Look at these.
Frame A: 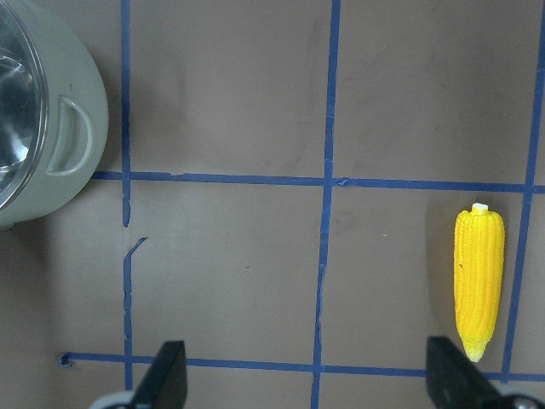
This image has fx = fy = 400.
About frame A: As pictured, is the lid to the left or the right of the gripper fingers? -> Left
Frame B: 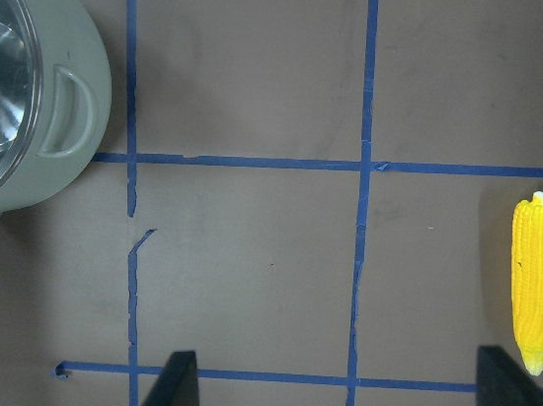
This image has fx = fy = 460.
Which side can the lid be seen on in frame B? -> Left
